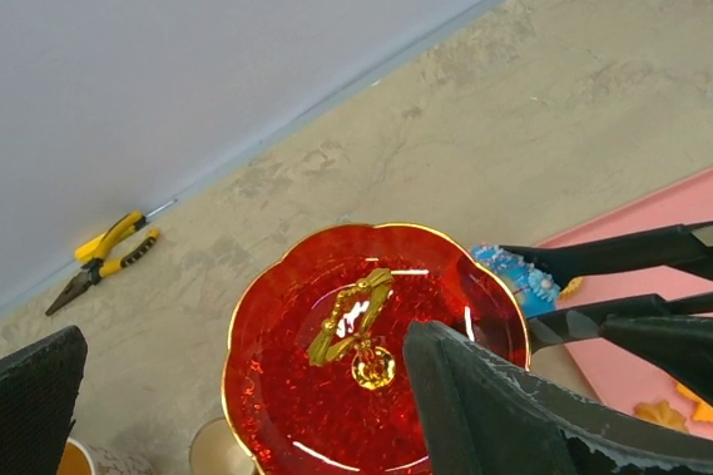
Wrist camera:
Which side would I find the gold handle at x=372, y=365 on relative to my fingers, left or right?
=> Right.
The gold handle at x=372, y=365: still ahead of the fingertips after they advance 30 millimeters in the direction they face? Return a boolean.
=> True
